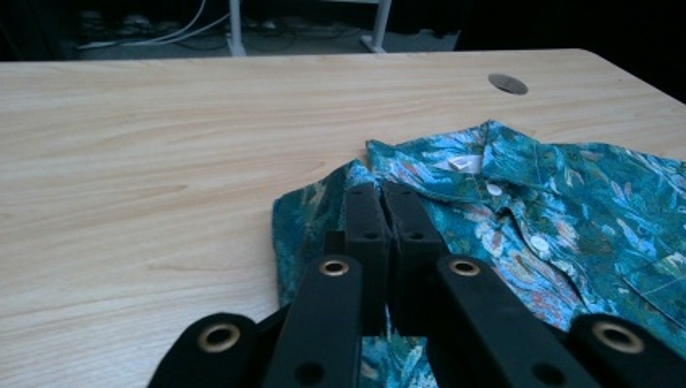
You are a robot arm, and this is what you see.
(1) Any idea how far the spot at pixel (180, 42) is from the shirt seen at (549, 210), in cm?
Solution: about 178.3 cm
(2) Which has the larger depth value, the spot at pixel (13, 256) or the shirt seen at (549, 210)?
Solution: the shirt seen at (549, 210)
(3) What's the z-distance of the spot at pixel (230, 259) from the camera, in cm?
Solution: about 20.0 cm
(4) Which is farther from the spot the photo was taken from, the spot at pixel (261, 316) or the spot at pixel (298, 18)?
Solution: the spot at pixel (298, 18)
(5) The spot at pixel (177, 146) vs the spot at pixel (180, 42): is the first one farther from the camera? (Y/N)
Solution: N
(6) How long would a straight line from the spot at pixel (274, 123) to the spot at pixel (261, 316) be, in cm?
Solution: about 16.8 cm
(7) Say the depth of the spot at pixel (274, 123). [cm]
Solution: about 29.5 cm
